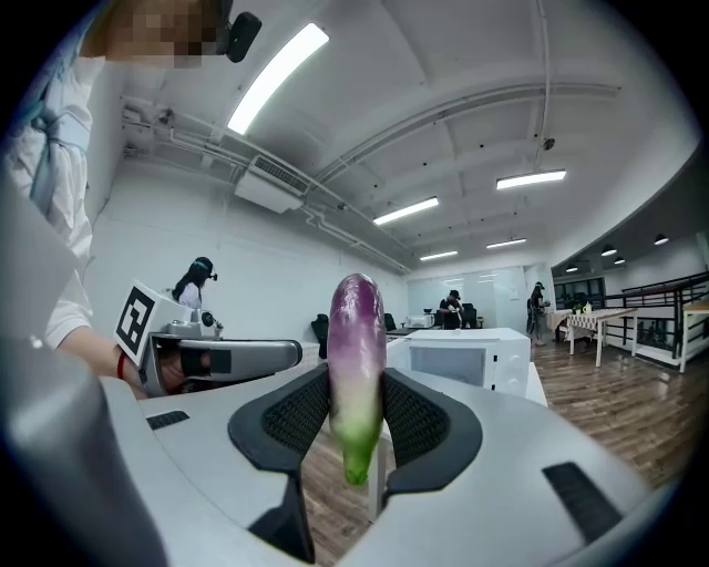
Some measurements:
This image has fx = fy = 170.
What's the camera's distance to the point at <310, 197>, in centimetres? 275.0cm
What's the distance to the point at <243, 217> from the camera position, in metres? 2.247m
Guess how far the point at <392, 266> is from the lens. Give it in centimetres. 596.3cm
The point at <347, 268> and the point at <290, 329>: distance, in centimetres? 198.2cm
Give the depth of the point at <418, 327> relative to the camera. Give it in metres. 3.065m
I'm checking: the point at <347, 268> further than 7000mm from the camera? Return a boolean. false
